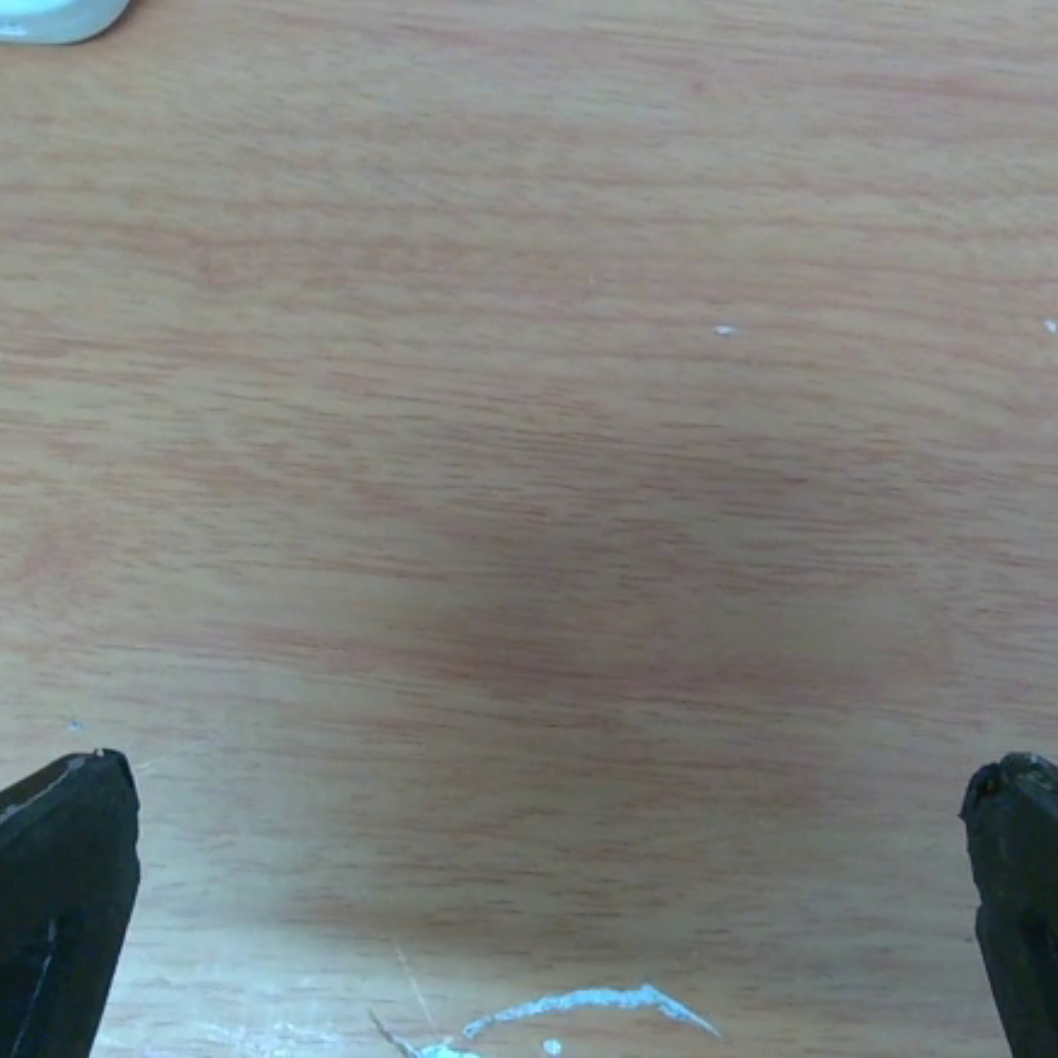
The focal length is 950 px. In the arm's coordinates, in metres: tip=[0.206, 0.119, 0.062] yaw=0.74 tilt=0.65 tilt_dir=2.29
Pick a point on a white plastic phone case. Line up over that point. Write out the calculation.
White plastic phone case: pixel (71, 13)
Where the gripper would land: (546, 756)
Error right in the image ≈ -0.081 m
Error up in the image ≈ 0.123 m
Image right, in the arm's axes = (cos(yaw), sin(yaw)) = (cos(0.74), sin(0.74)) = (0.738, 0.674)
Image up, in the arm's axes = (-sin(yaw), cos(yaw)) = (-0.674, 0.738)
Move = error right × image right + error up × image up = -0.081 × (0.738, 0.674) + 0.123 × (-0.674, 0.738) = (-0.143, 0.036) m
New position = tip + move = (0.206, 0.119) + (-0.143, 0.036) = (0.063, 0.155) m
Distance to move = √((-0.143)² + 0.036²) = 0.147 m
Lined up before moving (within 0.02 m)? 0.147 ≥ 0.02, so no
